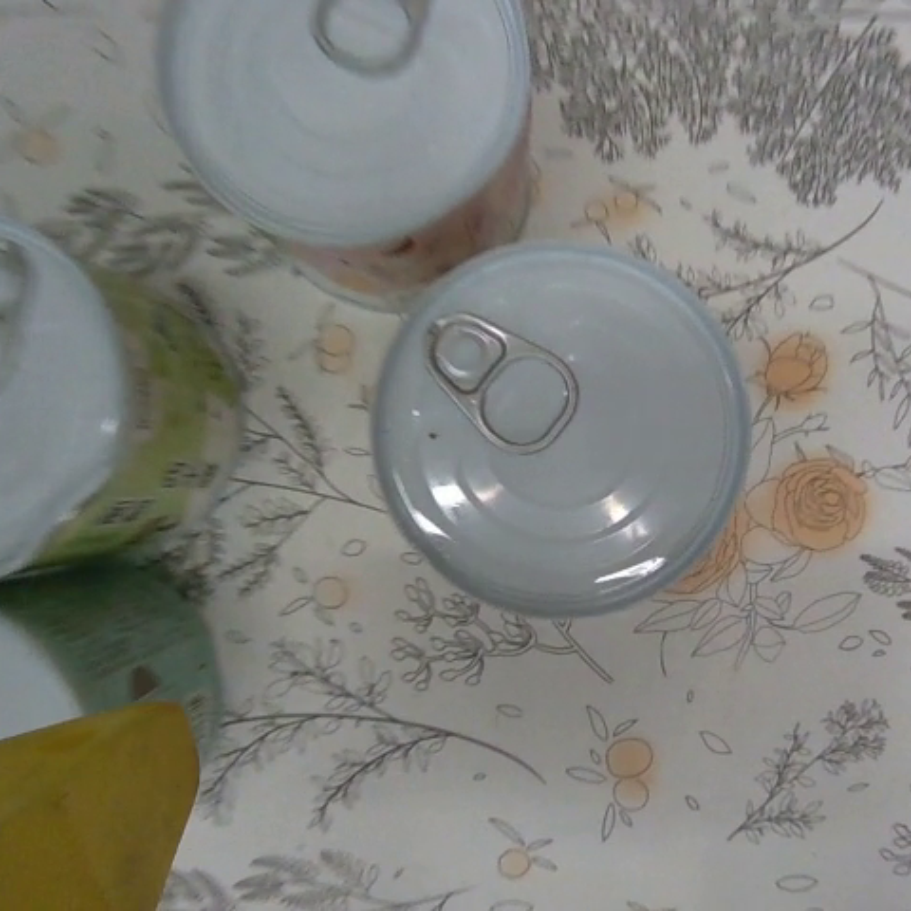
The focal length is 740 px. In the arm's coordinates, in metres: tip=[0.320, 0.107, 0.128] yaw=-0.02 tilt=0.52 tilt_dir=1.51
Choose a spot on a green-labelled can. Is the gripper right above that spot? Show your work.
Green-labelled can: pixel (29, 418)
Going straight down, the gripper lands at: (549, 619)
Error right in the image ≈ -0.101 m
Error up in the image ≈ 0.048 m
Image right, in the arm's axes = (cos(yaw), sin(yaw)) = (cos(-0.02), sin(-0.02)) = (1.000, -0.020)
Image up, in the arm's axes = (-sin(yaw), cos(yaw)) = (0.020, 1.000)
Move = error right × image right + error up × image up = -0.101 × (1.000, -0.020) + 0.048 × (0.020, 1.000) = (-0.100, 0.050) m
Target = tip + move = (0.320, 0.107) + (-0.100, 0.050) = (0.220, 0.157) m
Length of the move = √((-0.100)² + 0.050²) = 0.112 m
Lined up (within 0.02 m)? 0.112 ≥ 0.02, so no
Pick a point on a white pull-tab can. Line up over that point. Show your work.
White pull-tab can: pixel (558, 422)
Going straight down, the gripper lands at: (549, 619)
Error right in the image ≈ 0.002 m
Error up in the image ≈ 0.047 m
Image right, in the arm's axes = (cos(yaw), sin(yaw)) = (cos(-0.02), sin(-0.02)) = (1.000, -0.020)
Image up, in the arm's axes = (-sin(yaw), cos(yaw)) = (0.020, 1.000)
Move = error right × image right + error up × image up = 0.002 × (1.000, -0.020) + 0.047 × (0.020, 1.000) = (0.003, 0.047) m
Target = tip + move = (0.320, 0.107) + (0.003, 0.047) = (0.323, 0.154) m
Length of the move = √(0.003² + 0.047²) = 0.047 m
Already lined up (within 0.02 m)? 0.047 ≥ 0.02, so no
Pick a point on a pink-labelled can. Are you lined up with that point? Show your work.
Pink-labelled can: pixel (350, 114)
Going straight down, the gripper lands at: (549, 619)
Error right in the image ≈ -0.039 m
Error up in the image ≈ 0.109 m
Image right, in the arm's axes = (cos(yaw), sin(yaw)) = (cos(-0.02), sin(-0.02)) = (1.000, -0.020)
Image up, in the arm's axes = (-sin(yaw), cos(yaw)) = (0.020, 1.000)
Move = error right × image right + error up × image up = -0.039 × (1.000, -0.020) + 0.109 × (0.020, 1.000) = (-0.037, 0.110) m
Target = tip + move = (0.320, 0.107) + (-0.037, 0.110) = (0.283, 0.217) m
Length of the move = √((-0.037)² + 0.110²) = 0.116 m
Lined up (within 0.02 m)? 0.116 ≥ 0.02, so no
